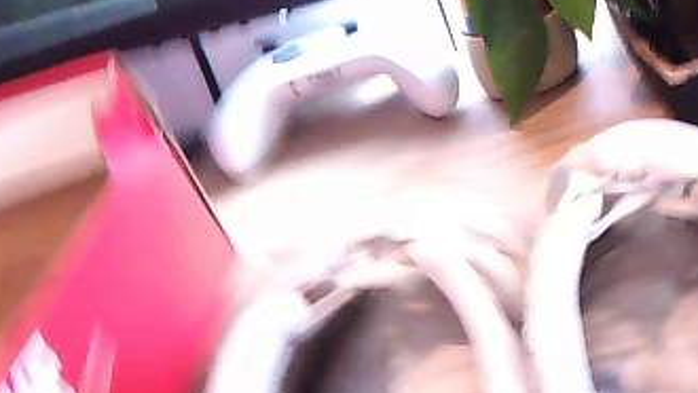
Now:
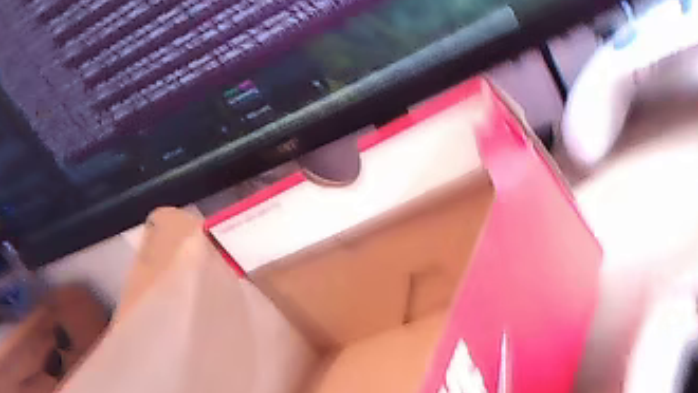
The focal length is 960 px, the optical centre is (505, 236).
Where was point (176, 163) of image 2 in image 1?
out of view
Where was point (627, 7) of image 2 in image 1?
[285, 16]
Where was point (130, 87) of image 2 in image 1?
out of view
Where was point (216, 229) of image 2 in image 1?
out of view
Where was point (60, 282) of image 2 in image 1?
out of view
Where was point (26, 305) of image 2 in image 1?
out of view
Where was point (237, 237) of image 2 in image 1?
out of view
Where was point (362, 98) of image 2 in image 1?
out of view
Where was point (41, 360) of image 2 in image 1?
out of view
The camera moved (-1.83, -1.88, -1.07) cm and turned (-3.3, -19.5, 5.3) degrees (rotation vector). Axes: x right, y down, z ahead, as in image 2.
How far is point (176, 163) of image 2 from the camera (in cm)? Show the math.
Same point in image 1: out of view, so can't triangulate
Estimated depth ≈ 61.9 cm
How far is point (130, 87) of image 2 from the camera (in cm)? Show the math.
Same point in image 1: out of view, so can't triangulate
Estimated depth ≈ 59.6 cm
